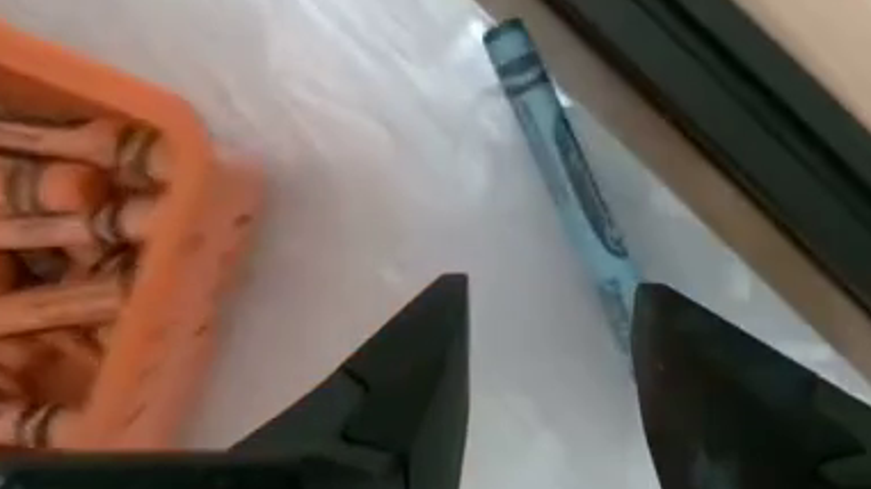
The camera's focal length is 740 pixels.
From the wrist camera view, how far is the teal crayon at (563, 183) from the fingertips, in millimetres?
41 mm
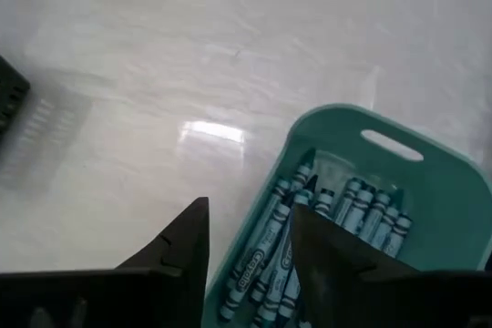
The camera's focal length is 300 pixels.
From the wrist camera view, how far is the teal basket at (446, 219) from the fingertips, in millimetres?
123 mm
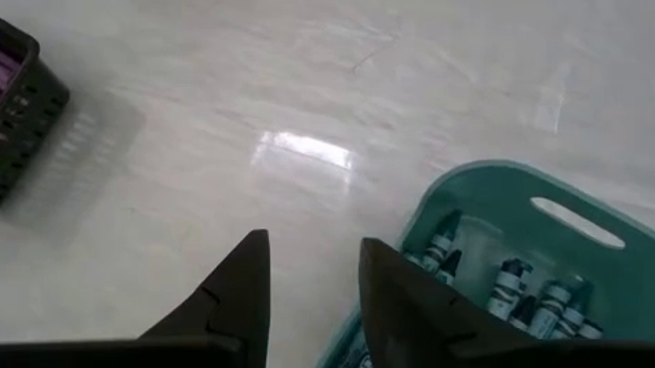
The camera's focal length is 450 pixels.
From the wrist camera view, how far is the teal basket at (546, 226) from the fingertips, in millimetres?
120 mm
